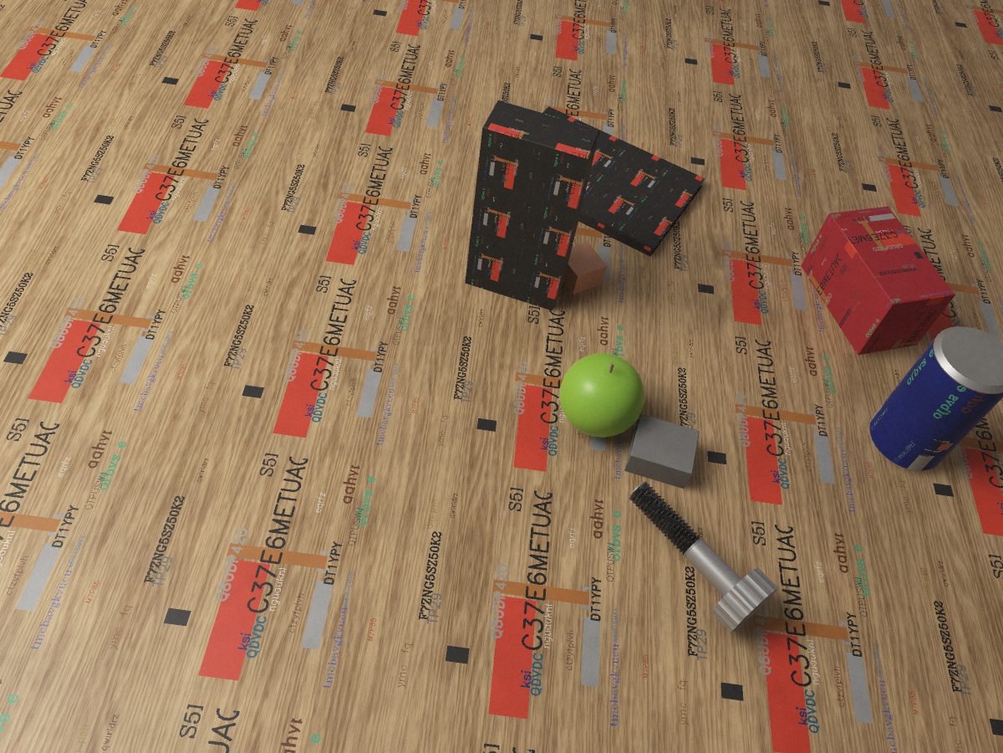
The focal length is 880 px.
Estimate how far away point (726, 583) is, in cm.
63.9
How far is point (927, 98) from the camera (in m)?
1.113
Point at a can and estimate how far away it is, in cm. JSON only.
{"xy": [939, 398], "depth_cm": 68.6}
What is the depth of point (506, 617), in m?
0.638
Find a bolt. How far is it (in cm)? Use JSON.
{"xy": [708, 562], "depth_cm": 64.7}
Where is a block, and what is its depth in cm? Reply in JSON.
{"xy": [662, 451], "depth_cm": 71.1}
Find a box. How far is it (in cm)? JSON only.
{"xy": [527, 202], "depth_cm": 73.3}
